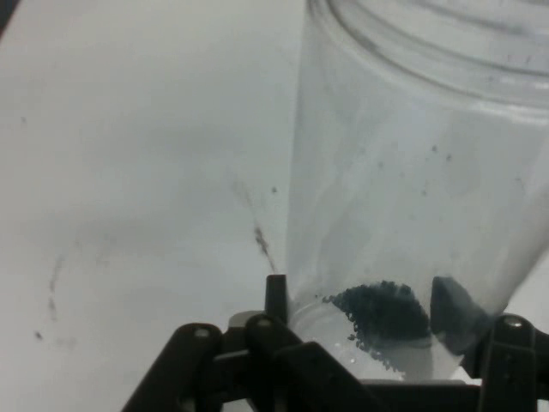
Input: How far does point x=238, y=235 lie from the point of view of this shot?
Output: The depth is 30.8 centimeters.
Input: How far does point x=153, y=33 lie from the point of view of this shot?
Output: The depth is 43.2 centimeters.
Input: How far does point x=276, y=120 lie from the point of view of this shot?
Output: The depth is 36.9 centimeters.
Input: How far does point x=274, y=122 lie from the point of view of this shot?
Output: The depth is 36.8 centimeters.
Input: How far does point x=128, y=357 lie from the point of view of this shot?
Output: The depth is 26.3 centimeters.
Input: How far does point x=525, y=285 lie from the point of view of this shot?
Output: The depth is 28.7 centimeters.
